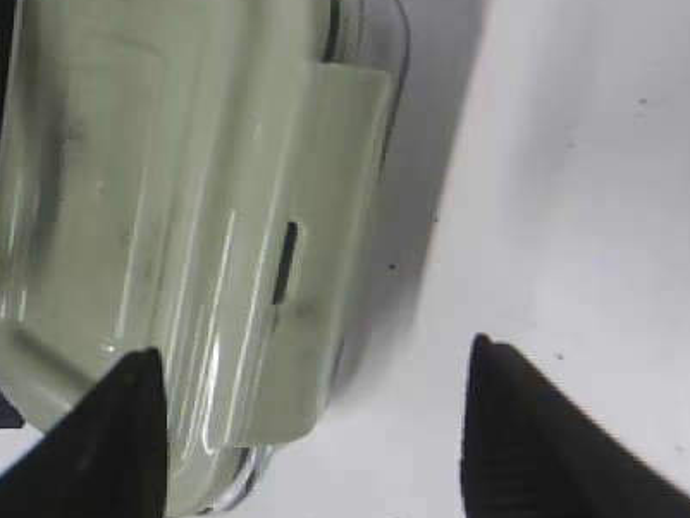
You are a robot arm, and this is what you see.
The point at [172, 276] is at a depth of 18.3 cm.
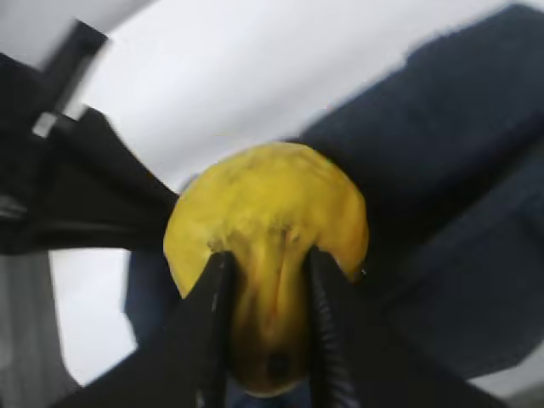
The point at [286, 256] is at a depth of 10.6 cm.
